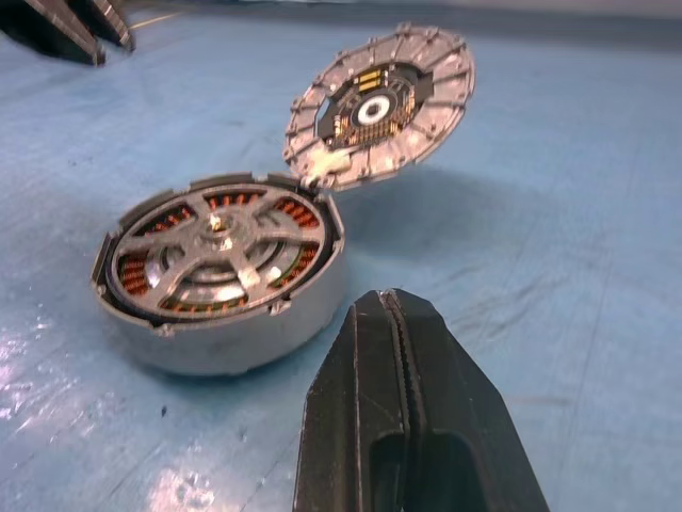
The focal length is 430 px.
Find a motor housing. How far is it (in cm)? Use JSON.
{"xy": [244, 336], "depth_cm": 14.0}
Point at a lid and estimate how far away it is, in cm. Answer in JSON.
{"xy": [378, 106], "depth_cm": 19.6}
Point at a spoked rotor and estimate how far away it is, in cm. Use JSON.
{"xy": [217, 251], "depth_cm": 16.2}
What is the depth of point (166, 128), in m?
0.330
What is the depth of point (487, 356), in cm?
15.5
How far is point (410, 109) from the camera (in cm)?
18.5
